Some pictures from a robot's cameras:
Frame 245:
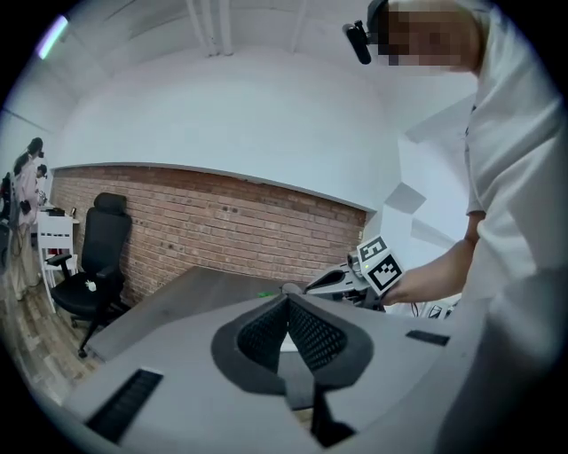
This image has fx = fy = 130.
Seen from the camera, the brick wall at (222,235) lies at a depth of 905 mm.
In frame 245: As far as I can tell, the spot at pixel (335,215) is 1033 mm from the camera.
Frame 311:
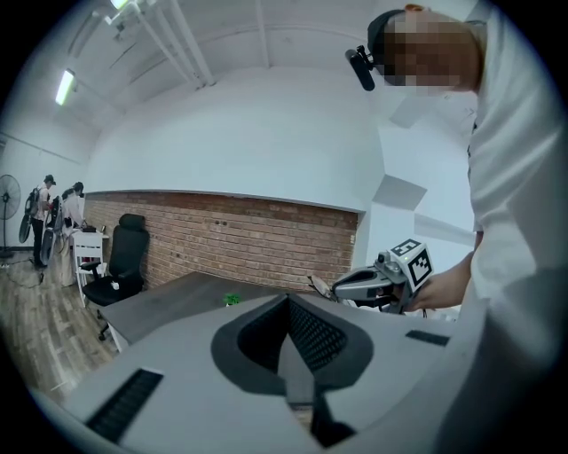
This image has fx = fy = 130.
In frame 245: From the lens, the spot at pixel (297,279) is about 994 mm away.
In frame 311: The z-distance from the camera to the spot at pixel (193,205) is 1068 mm.
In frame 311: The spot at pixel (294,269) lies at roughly 1009 mm from the camera.
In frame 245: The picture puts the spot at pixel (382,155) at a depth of 928 mm.
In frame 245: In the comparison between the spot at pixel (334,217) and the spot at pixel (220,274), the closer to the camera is the spot at pixel (220,274).
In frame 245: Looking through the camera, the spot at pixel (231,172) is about 781 mm away.
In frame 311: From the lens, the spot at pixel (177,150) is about 958 mm away.
